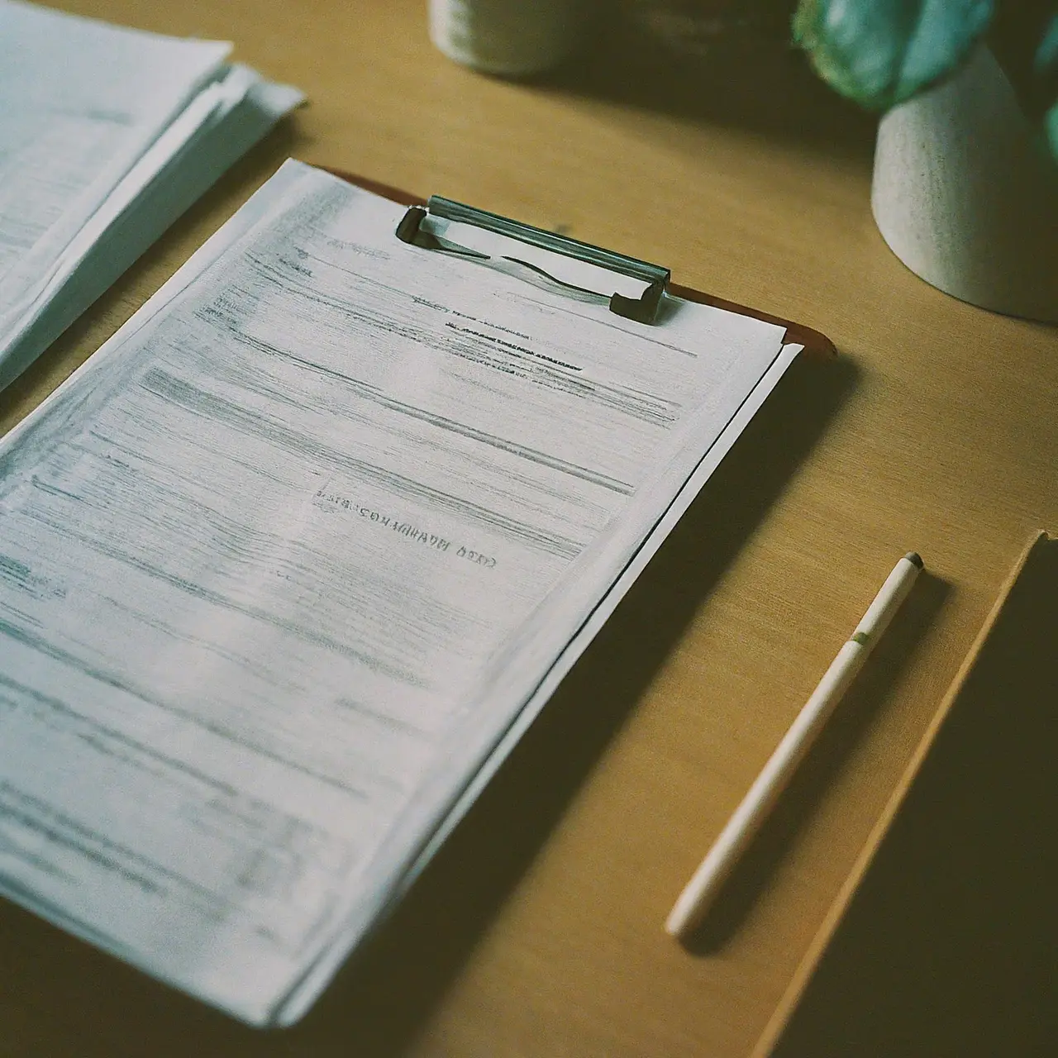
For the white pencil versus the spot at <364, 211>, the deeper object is the spot at <364, 211>.
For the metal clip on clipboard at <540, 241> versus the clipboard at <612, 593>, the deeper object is the metal clip on clipboard.
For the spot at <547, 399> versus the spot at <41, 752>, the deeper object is the spot at <547, 399>.
